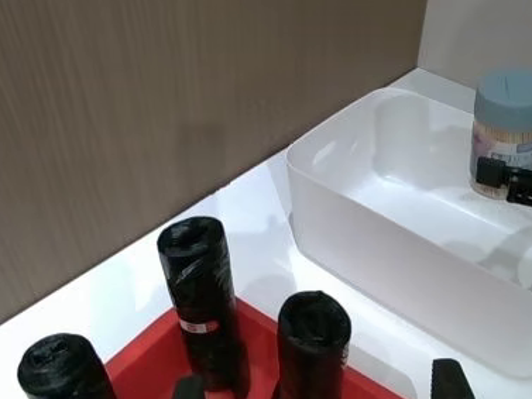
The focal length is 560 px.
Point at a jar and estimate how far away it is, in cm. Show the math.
Position in the image: (514, 99)
Edge pixels: (500, 197), (519, 69)
Size in pixels = √((519 - 500)² + (197 - 69)²) = 129 px
Actual size ≈ 8.9 cm
Distance = focal length · actual size / size in pixels = 560 · 8.9 / 129 = 38.6 cm
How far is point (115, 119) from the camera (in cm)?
50.7
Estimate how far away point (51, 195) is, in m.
0.49
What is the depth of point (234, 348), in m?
0.43
